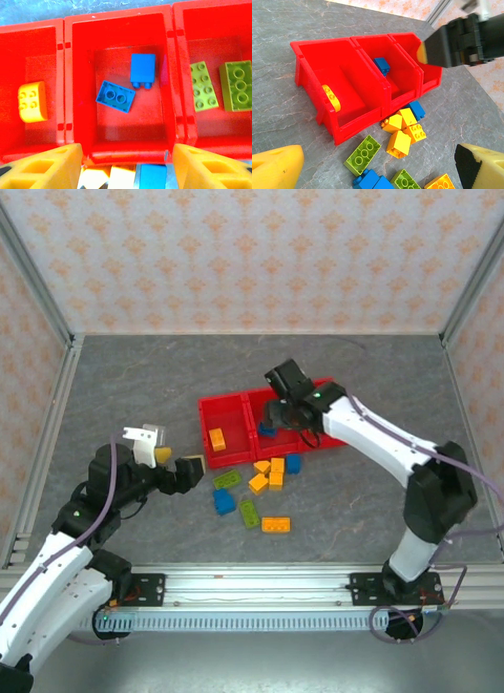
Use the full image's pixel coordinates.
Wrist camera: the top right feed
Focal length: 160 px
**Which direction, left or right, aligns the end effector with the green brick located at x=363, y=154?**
Left.

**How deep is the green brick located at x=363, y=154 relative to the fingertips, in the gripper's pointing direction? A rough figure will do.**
~5 inches.

